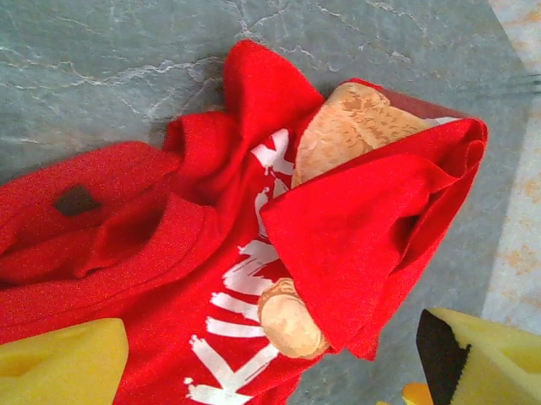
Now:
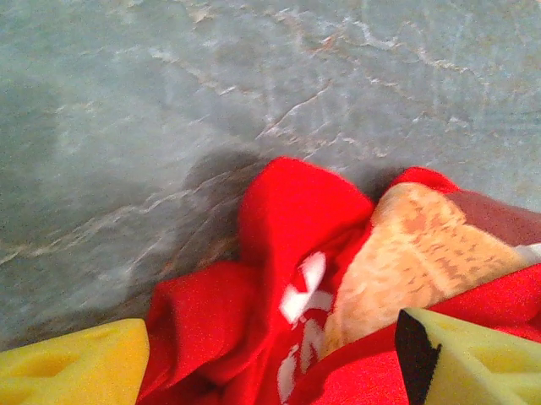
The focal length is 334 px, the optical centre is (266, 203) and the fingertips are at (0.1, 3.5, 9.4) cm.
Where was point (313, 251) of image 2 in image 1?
[279, 126]
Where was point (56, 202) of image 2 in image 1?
[106, 52]
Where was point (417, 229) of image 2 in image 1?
[354, 108]
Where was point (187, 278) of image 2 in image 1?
[190, 116]
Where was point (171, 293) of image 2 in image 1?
[180, 122]
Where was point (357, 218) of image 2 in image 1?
[312, 106]
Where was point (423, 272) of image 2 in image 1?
[358, 134]
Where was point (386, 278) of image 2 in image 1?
[331, 138]
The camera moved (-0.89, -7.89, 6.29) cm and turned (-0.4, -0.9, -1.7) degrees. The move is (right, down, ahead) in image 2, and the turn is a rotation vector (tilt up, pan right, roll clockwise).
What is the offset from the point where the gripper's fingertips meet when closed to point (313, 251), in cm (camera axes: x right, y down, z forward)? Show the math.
Match in image 1: (279, 126)
Lens distortion: small
Corrected for the turn = (279, 126) rotated by (0.4, 0.9, 1.7) degrees = (287, 124)
Parallax in y = 124 - 251 = -127 px
Pixels from centre = 124 - 203 = -79 px
Depth = (focal length * move down - pixels from centre * move ahead) / parallax = (334 * (-7.89) - (-79) * 6.29) / (-127) = (-2635.26 - (-496.91)) / (-127) = -2138.35 / (-127) = 16.8 cm
Right of the camera = (x - centre x) * depth / focal length = (313 - 266) * 16.8 / 334 = 2.4 cm
Down from the camera = (y - centre y) * depth / focal length = (251 - 203) * 16.8 / 334 = 2.4 cm
From the fingertips = (right, down, depth) - fingertips = (2.4, 2.4, 16.8) - (0.1, 3.5, 9.4) = (2.3, -1.1, 7.4) cm
Between the fingers? no
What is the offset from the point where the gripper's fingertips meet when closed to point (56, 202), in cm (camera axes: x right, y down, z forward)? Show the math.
Match in image 1: (106, 52)
Lens distortion: small
Corrected for the turn = (106, 52) rotated by (0.4, 0.9, 1.7) degrees = (116, 46)
Parallax in y = 46 - 202 = -156 px
Pixels from centre = 46 - 203 = -157 px
Depth = (focal length * move down - pixels from centre * move ahead) / parallax = (334 * (-7.89) - (-157) * 6.29) / (-156) = (-2635.26 - (-987.53)) / (-156) = -1647.73 / (-156) = 10.6 cm
Right of the camera = (x - centre x) * depth / focal length = (56 - 266) * 10.6 / 334 = -6.7 cm
Down from the camera = (y - centre y) * depth / focal length = (202 - 203) * 10.6 / 334 = 0.0 cm
From the fingertips = (right, down, depth) - fingertips = (-6.7, 0.0, 10.6) - (0.1, 3.5, 9.4) = (-6.8, -3.5, 1.2) cm
Between the fingers? no
